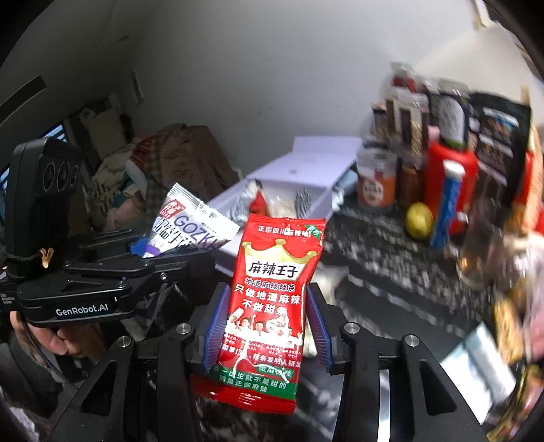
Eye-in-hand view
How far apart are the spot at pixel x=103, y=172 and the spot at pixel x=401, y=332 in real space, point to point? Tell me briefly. Straight line: 92.2 inches.
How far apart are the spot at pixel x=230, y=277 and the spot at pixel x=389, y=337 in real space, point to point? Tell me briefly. Straight line: 9.9 inches.
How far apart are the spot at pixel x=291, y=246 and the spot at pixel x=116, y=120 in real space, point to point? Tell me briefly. Straight line: 127.8 inches.
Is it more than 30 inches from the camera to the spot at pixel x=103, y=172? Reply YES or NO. YES.
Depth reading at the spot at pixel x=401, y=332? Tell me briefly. Looks like 7.6 inches.
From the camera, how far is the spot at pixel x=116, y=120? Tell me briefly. 79.6 inches, roughly.
